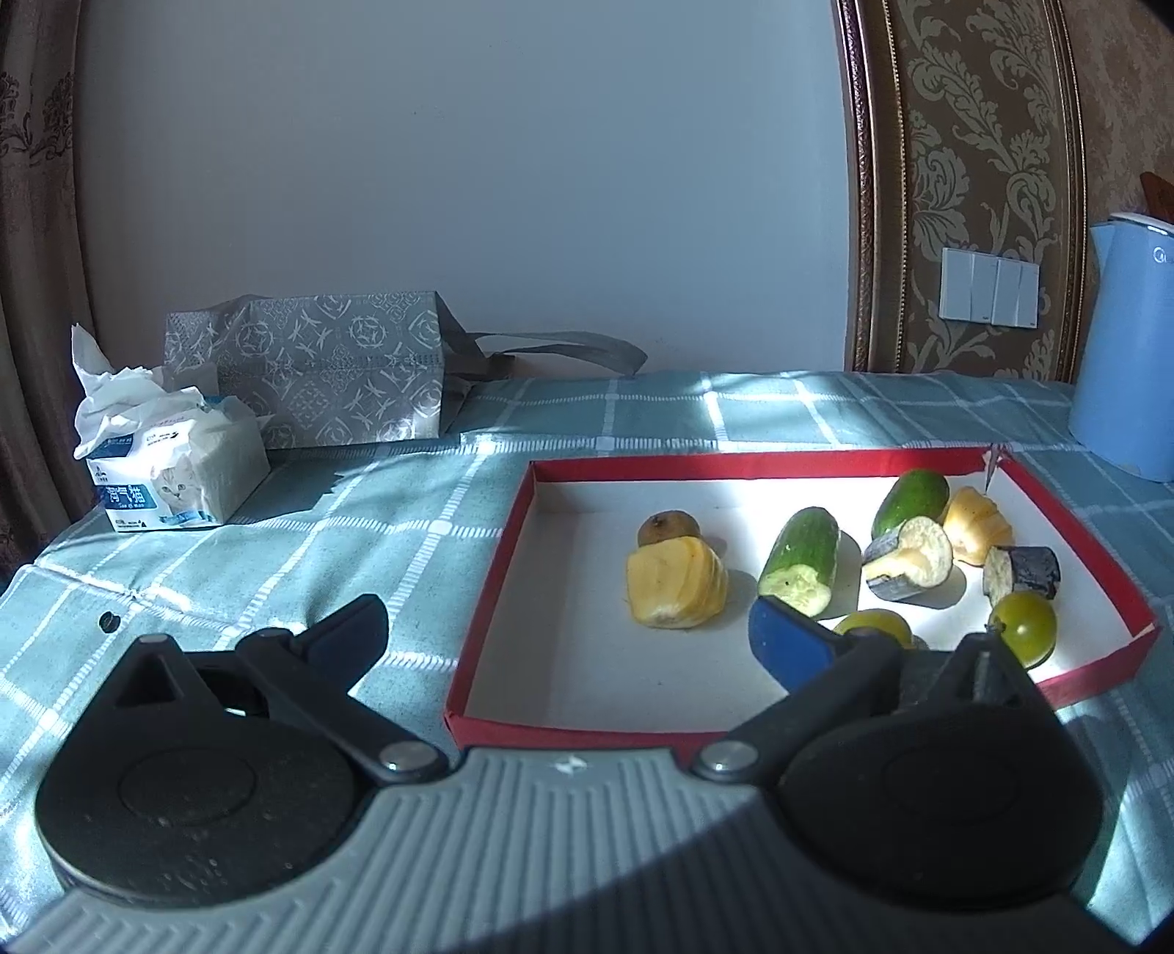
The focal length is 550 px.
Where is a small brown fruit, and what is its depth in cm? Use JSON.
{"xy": [666, 525], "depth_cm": 26.0}
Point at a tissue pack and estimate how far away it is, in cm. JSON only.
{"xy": [189, 468], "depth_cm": 31.0}
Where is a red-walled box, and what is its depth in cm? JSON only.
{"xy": [556, 667], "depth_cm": 21.6}
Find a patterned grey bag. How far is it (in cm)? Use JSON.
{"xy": [340, 369], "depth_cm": 42.1}
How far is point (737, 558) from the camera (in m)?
0.267
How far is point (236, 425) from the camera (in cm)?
36.0
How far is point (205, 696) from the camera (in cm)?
6.6
